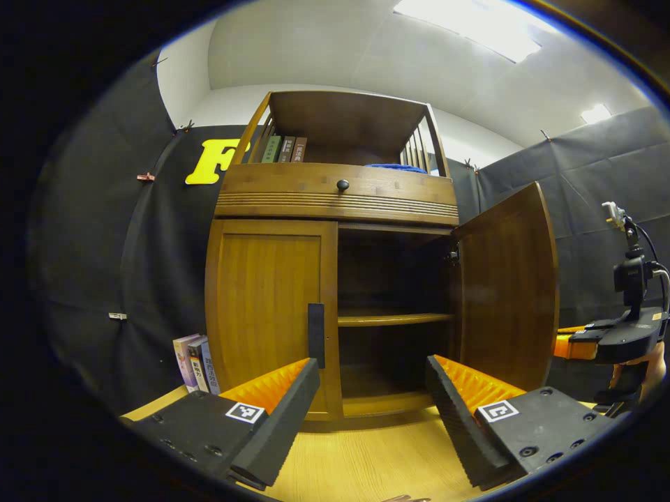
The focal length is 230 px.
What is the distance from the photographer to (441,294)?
52.7 centimetres

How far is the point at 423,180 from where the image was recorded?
48.5 centimetres

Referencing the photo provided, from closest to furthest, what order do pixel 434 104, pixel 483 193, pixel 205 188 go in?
pixel 205 188 → pixel 483 193 → pixel 434 104

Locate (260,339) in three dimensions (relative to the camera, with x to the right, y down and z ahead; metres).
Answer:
(-0.157, 0.201, 0.403)

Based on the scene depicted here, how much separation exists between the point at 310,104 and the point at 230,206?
0.587 meters

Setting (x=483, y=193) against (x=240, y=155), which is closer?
(x=240, y=155)

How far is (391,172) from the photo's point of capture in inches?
19.14

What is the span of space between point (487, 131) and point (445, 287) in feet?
8.583

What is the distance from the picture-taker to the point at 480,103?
1.469 meters

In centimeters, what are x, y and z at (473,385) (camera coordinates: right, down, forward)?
(7.0, 8.3, 8.1)

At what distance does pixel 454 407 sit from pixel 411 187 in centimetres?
49.7

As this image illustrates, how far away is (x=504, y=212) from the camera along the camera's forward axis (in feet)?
1.010

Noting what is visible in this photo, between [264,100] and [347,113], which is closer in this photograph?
[264,100]

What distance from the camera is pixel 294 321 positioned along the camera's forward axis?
416 millimetres

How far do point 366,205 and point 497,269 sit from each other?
30.4 cm

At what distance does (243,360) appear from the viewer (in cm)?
39.0

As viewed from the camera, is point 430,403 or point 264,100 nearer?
point 430,403

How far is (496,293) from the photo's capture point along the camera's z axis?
31.6 centimetres

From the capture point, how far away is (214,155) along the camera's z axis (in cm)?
91.5

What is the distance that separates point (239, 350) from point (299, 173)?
0.451 m

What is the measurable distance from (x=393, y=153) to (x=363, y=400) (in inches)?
44.27

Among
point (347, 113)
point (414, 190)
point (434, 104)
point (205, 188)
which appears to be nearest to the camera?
point (414, 190)

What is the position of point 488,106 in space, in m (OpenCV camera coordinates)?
(1.532, -1.803, 1.462)
